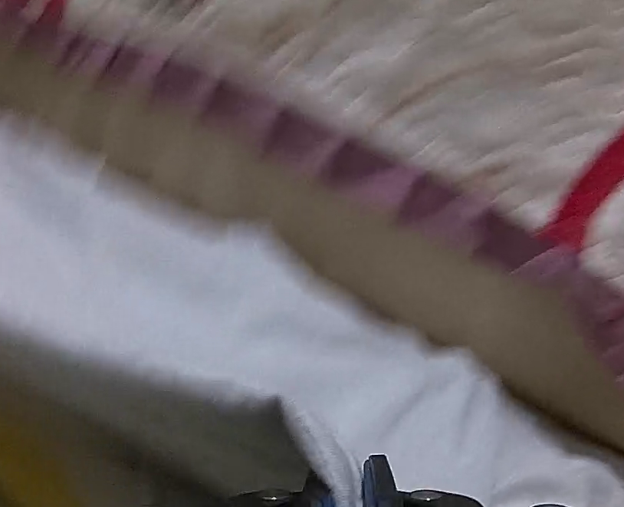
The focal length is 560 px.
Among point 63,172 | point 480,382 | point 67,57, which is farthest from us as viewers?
point 67,57

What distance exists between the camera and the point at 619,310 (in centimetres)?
30.4

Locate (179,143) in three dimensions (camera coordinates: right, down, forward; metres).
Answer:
(-0.107, -0.091, 0.451)

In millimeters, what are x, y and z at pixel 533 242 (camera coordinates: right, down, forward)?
(140, -9, 347)

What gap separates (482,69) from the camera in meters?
0.351

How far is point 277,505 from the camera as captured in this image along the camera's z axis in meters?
0.092

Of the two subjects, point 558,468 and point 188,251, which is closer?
point 558,468

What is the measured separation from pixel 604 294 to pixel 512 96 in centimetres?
13.8

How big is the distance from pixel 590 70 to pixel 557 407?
231 millimetres

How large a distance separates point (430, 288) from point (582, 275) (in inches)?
4.37

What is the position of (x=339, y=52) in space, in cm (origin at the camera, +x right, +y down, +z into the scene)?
(1.8, -14.2, 38.6)

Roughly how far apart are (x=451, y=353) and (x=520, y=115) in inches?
6.50

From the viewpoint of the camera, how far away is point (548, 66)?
13.12 inches

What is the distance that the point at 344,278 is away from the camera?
413 mm

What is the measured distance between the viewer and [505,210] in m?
0.353

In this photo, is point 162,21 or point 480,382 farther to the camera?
point 162,21

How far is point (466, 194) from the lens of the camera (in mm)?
365

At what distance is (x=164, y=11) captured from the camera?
0.432m

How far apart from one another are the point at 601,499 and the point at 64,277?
13.11 inches

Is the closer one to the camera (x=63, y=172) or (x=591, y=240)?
(x=591, y=240)

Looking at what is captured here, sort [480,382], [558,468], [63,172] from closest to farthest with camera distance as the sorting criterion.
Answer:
[558,468]
[480,382]
[63,172]

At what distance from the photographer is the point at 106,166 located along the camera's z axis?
45.5 centimetres

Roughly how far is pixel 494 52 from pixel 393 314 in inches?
7.67
